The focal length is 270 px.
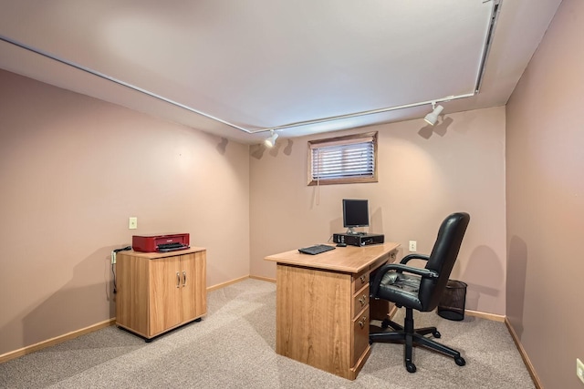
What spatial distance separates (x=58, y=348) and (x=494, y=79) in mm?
4323

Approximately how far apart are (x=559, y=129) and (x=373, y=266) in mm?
1537

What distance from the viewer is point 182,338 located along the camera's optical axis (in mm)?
2475

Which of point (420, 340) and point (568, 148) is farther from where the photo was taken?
point (420, 340)

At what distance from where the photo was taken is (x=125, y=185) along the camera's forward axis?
2906 mm

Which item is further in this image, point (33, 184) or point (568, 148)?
point (33, 184)

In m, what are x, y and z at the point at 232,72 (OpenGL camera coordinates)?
(-0.48, 0.98, -2.16)

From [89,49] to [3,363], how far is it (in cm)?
244

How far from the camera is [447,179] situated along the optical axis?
308 centimetres

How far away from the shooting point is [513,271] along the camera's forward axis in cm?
246

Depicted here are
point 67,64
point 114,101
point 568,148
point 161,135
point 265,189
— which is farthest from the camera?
point 265,189

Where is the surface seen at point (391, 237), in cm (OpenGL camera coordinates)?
(123, -53, -337)

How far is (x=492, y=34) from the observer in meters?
1.64

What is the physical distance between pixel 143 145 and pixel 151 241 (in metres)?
1.19

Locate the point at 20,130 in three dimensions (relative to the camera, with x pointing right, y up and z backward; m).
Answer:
(-2.24, 0.53, -2.23)

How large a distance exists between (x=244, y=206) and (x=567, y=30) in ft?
12.9

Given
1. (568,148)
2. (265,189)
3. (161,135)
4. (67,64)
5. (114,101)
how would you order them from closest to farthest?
(568,148) < (67,64) < (114,101) < (161,135) < (265,189)

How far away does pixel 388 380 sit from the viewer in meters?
1.87

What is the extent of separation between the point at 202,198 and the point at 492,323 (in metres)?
3.67

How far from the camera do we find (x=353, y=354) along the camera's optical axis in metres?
1.88

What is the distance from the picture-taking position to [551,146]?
159 cm

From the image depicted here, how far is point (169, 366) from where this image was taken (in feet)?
6.68
